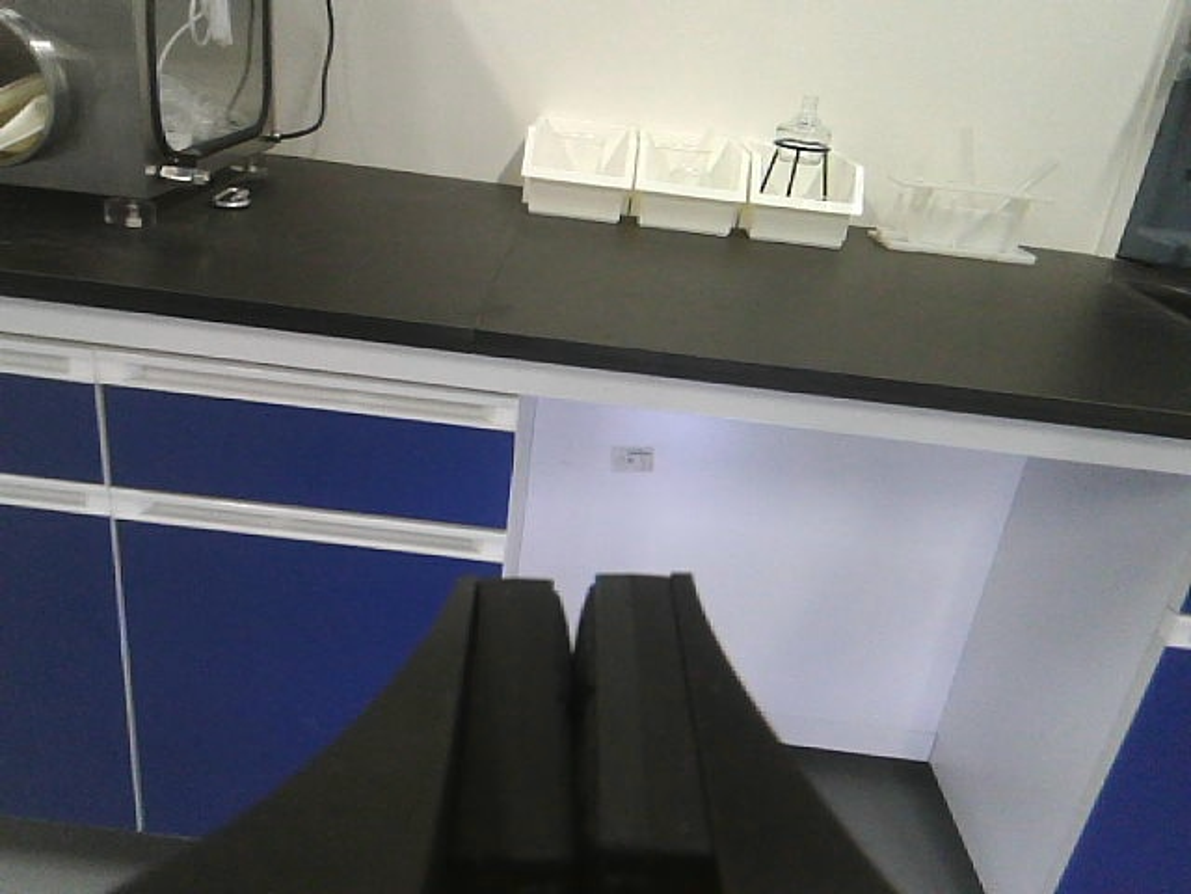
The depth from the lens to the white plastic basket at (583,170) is 130.8 centimetres.
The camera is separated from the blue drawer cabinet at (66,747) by 104.3 centimetres.
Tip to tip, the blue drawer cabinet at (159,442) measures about 38.2 centimetres.
